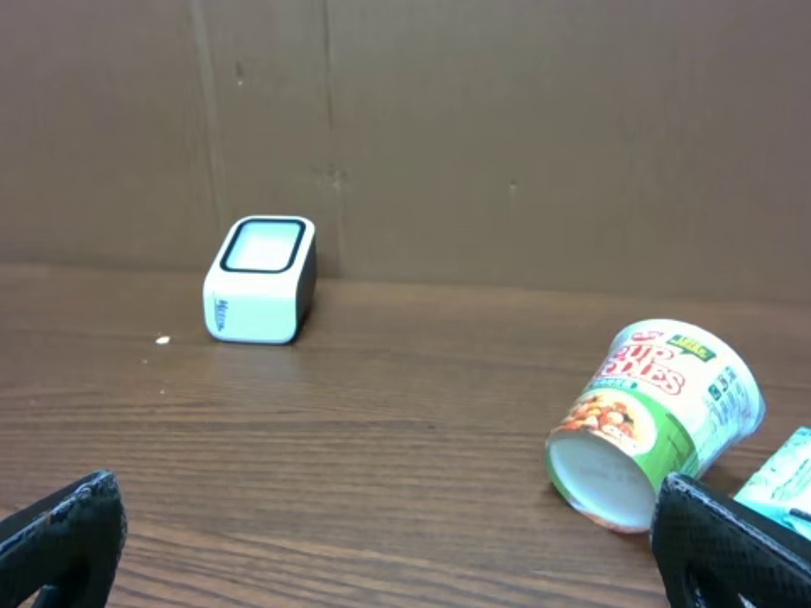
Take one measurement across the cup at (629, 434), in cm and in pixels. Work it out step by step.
Real size ≈ 13.1 cm
Opposite edges: (562, 496), (727, 345)
Size in pixels = √((727 - 562)² + (496 - 345)²) = 224 px
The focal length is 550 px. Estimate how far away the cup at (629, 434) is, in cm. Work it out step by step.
Depth = focal length · real size / size in pixels = 550 · 13.1 / 224 = 32.2 cm
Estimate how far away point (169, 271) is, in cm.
69.1
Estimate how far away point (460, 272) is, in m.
0.63
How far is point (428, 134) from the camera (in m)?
0.57
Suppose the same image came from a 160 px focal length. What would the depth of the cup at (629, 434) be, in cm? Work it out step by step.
Depth = focal length · real size / size in pixels = 160 · 13.1 / 224 = 9.4 cm
